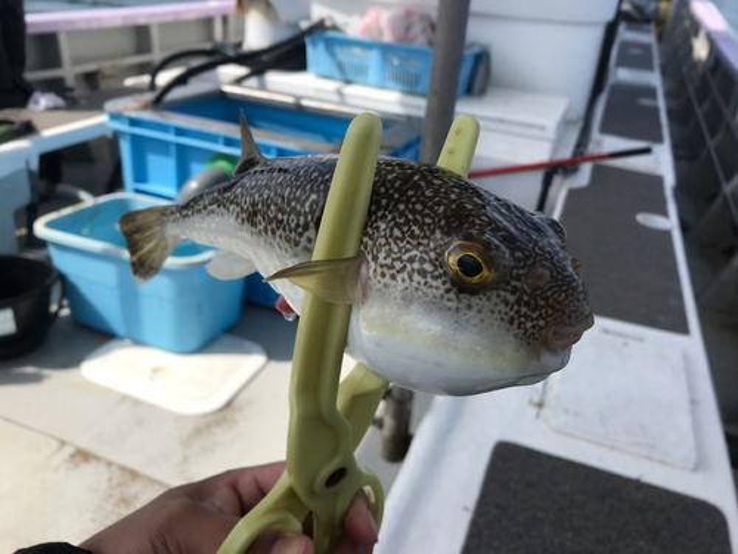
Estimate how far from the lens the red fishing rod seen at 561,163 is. 161.0 centimetres.
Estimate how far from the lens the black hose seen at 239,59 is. 201.0 centimetres.
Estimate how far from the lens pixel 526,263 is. 65.3 centimetres.
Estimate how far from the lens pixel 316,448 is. 73.0 centimetres.
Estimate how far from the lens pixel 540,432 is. 110.0 centimetres.
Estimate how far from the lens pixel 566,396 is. 114.4 centimetres.
